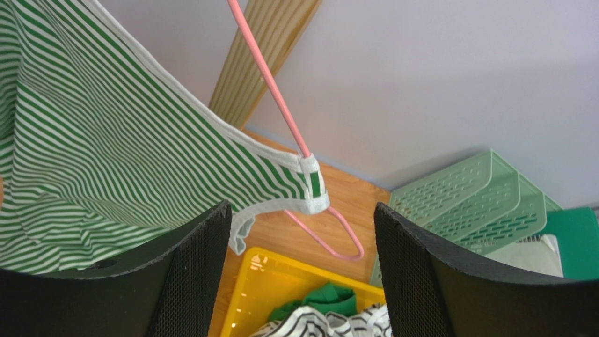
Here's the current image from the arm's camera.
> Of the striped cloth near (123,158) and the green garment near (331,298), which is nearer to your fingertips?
the striped cloth
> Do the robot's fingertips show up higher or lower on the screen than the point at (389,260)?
higher
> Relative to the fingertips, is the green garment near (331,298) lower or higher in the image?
lower
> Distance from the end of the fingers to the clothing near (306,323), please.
16.0 inches
